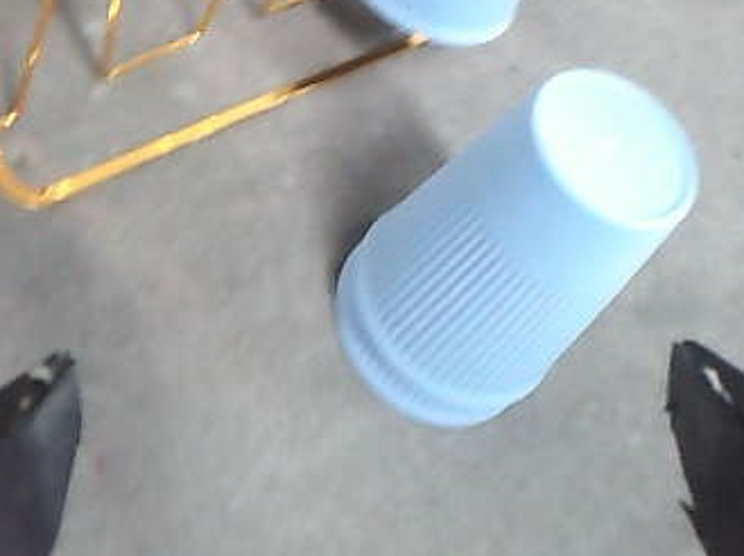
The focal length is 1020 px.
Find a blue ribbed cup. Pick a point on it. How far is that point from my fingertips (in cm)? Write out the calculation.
Where the fingertips would meet: at (384, 379), depth: about 12.3 cm
Blue ribbed cup: at (473, 283), depth: about 32.1 cm
Forward = object depth - fingertip depth = 32.1 - 12.3 = 19.8 cm
Right of the fingertips: about 2.9 cm
Down from the fingertips: about 1.8 cm
Distance = sqrt(forward^2 + right^2 + down^2) = sqrt(19.8^2 + 2.9^2 + 1.8^2) = 20.1 cm
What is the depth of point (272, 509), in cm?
33.9
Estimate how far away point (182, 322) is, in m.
0.362
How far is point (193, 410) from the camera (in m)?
0.347
